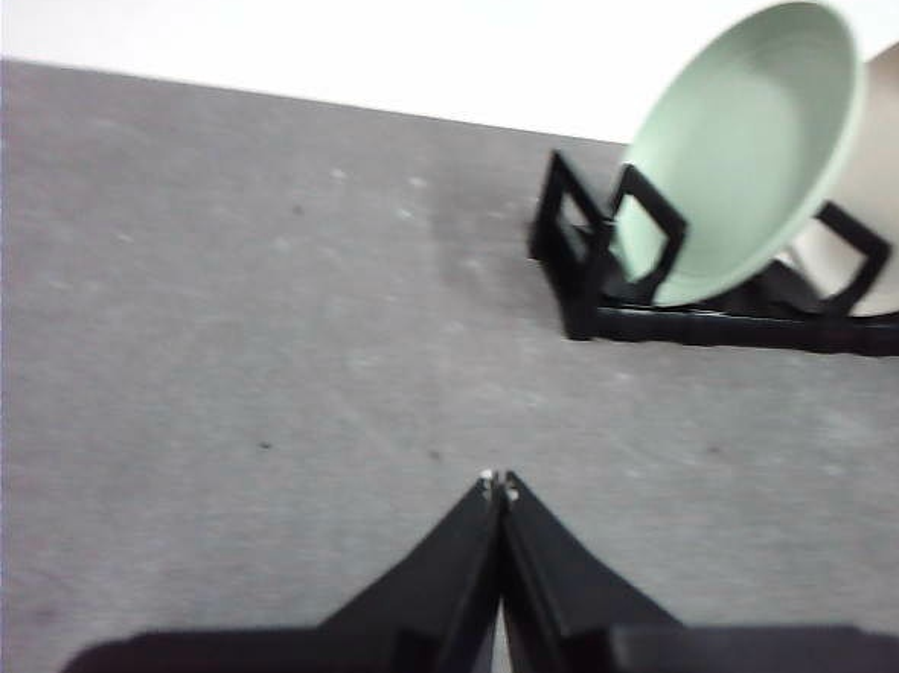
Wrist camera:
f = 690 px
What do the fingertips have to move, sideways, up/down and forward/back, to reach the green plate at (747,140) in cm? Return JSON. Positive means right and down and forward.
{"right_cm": 15.9, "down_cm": -4.5, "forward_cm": 34.9}
